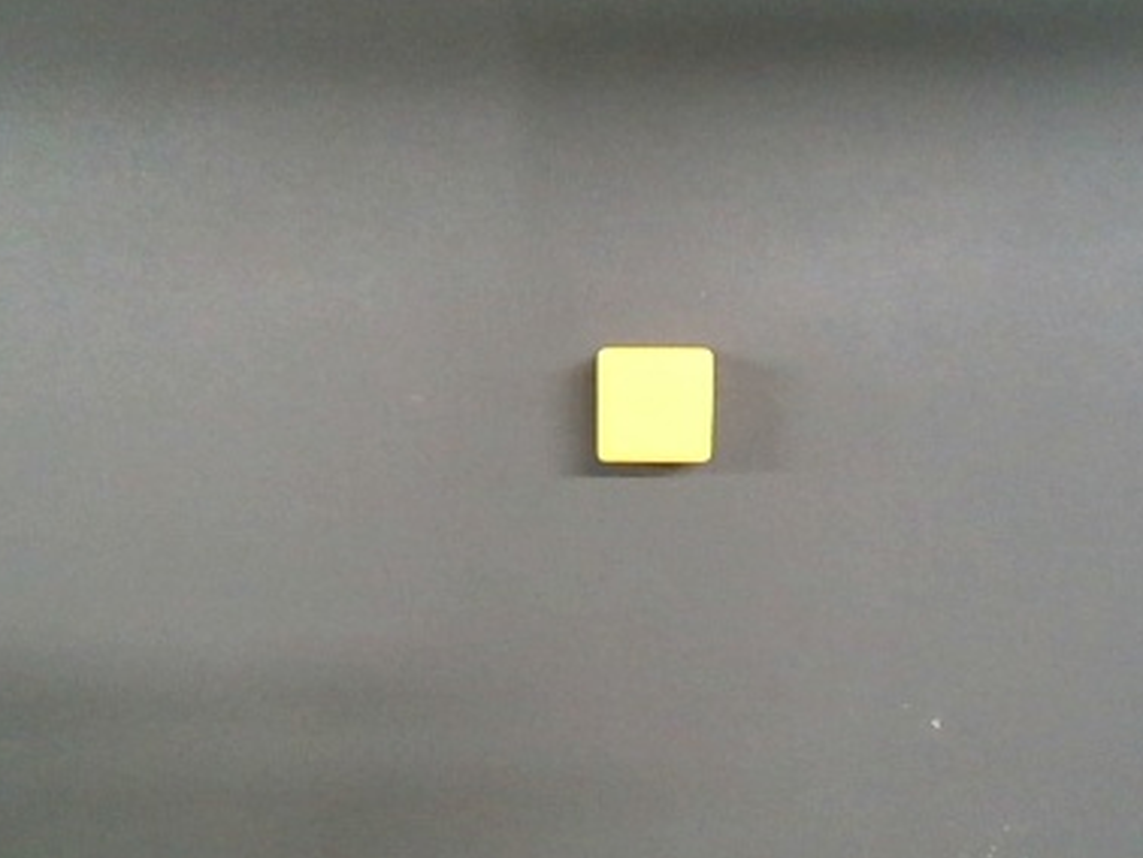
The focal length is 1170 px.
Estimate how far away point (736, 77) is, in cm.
54.0
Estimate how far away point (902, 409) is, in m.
0.557
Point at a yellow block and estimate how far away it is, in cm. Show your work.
Position in the image: (651, 391)
Edge pixels: (597, 406), (712, 406)
Size in the image = 712 - 597 = 115 px
Physical size ~ 5.0 cm
Distance = focal length * physical size / size in the image = 1170 * 5.0 / 115 = 50.9 cm
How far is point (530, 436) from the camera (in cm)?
56.6
